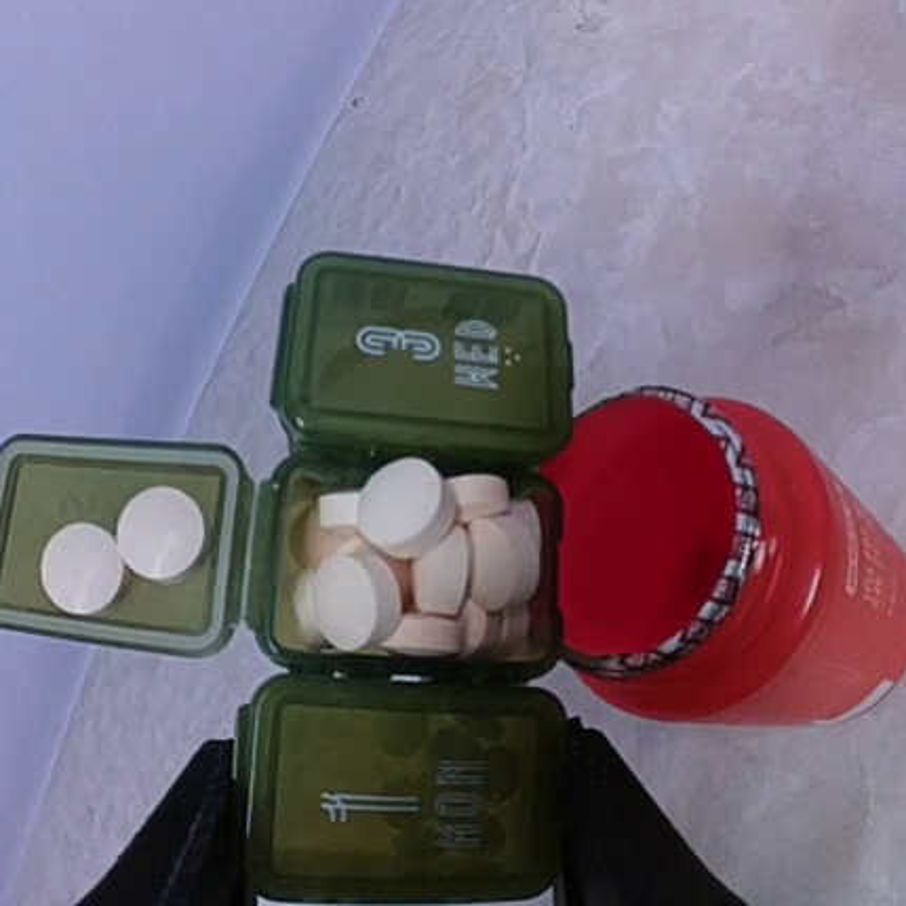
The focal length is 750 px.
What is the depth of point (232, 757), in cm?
8.6
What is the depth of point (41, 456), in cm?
9.8
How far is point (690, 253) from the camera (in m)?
0.234
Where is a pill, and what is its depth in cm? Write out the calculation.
Pixel: (409, 506)
Edge pixels: (372, 543), (439, 476)
Size in pixels = √((439 - 372)² + (543 - 476)²) = 95 px
Real size ≈ 1.2 cm
Distance from the camera = focal length × real size / size in pixels = 750 × 1.2 / 95 = 9.5 cm
